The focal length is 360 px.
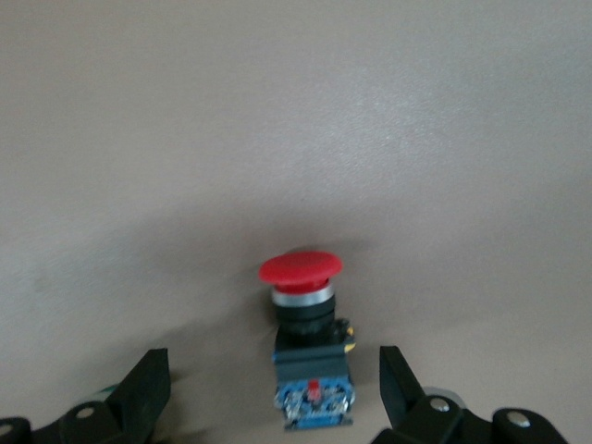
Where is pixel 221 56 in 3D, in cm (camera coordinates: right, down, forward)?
(-3.9, -8.4, 17.9)

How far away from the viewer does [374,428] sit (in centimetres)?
19.7

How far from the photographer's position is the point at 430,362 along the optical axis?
0.193 metres

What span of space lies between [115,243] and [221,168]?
0.070m

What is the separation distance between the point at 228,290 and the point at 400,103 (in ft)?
0.432

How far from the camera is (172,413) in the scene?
0.652 ft

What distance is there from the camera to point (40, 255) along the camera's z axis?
19.0 centimetres

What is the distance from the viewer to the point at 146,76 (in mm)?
181

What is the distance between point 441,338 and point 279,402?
0.301ft

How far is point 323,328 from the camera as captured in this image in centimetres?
17.2

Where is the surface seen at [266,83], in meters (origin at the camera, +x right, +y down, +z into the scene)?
(-0.016, -0.071, 0.180)

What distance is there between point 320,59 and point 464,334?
0.533ft

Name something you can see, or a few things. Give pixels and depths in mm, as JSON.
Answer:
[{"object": "red button", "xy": [311, 356], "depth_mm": 167}]

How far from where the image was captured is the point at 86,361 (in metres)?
0.195

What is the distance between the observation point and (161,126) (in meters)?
0.183
